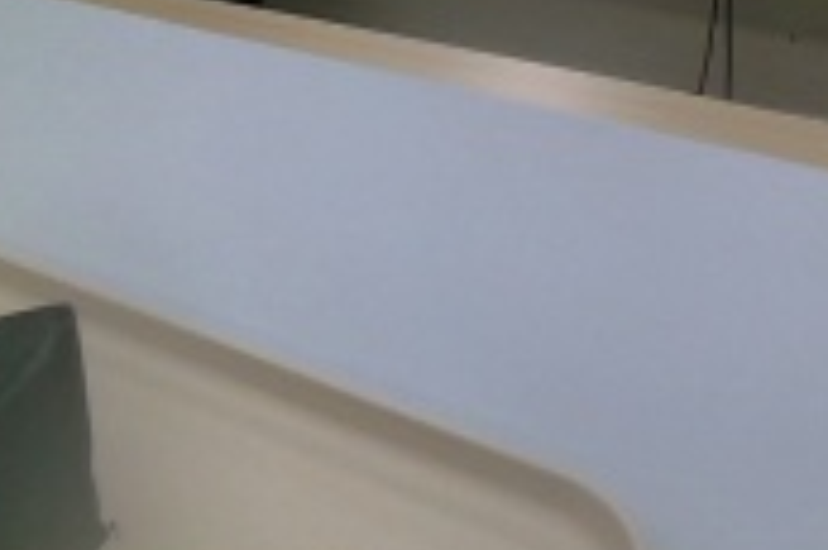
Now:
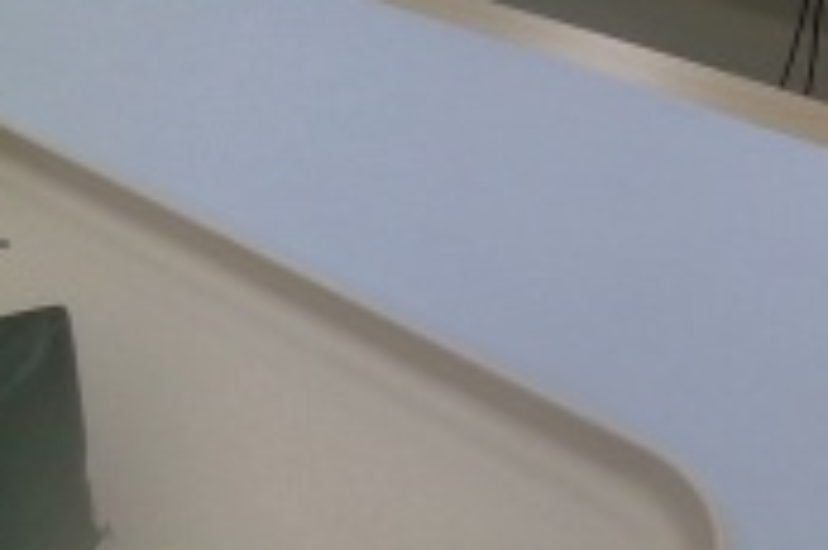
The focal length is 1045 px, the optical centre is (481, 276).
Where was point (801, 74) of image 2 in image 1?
[719, 71]
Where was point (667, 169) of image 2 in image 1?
[574, 187]
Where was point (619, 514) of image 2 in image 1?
[543, 543]
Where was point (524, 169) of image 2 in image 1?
[431, 202]
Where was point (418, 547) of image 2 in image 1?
out of view
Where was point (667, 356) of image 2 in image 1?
[583, 376]
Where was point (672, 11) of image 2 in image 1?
[587, 22]
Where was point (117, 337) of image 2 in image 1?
hidden
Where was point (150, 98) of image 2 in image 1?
[49, 170]
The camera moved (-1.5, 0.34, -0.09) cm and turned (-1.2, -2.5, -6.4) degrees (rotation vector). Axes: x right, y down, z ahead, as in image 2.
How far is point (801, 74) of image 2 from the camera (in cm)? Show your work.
In image 1: (719, 71)
Lens distortion: small
Corrected for the turn = (719, 71) rotated by (1.2, 2.5, 6.4) degrees = (792, 77)
Parallax in x = 792 - 801 = -9 px, too small to triangulate
Depth ~ 150.0 cm
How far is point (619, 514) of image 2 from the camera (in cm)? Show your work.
In image 1: (543, 543)
Lens distortion: small
Corrected for the turn = (543, 543) rotated by (1.2, 2.5, 6.4) degrees = (559, 528)
Parallax in x = 559 - 619 = -60 px
Pixels from centre = 559 - 481 = 78 px
Depth = (focal length * move right - pixels from centre * move ahead) / parallax = (1045 * (-1.5) - 78 * (-0.09)) / (-60) = (-1567.5 - (-7.02)) / (-60) = -1560.48 / (-60) = 26.0 cm
